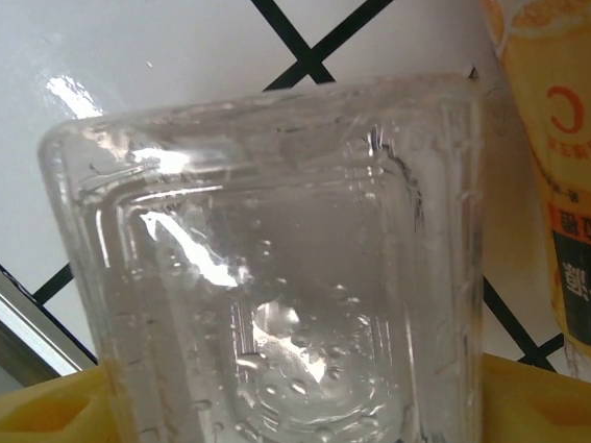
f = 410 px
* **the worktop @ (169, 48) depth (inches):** 3.8
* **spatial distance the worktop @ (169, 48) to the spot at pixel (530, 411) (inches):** 4.0
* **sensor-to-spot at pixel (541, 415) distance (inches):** 2.5
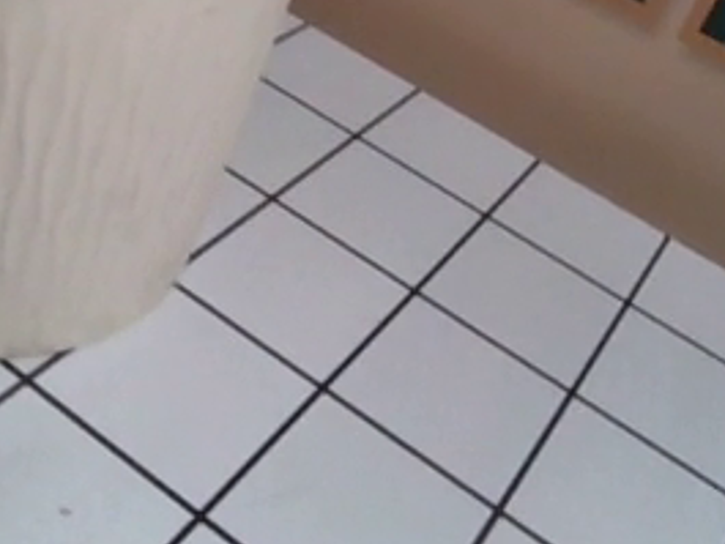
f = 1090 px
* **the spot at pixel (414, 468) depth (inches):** 20.5
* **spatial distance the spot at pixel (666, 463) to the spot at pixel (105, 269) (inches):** 12.0
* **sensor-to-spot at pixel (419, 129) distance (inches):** 29.2
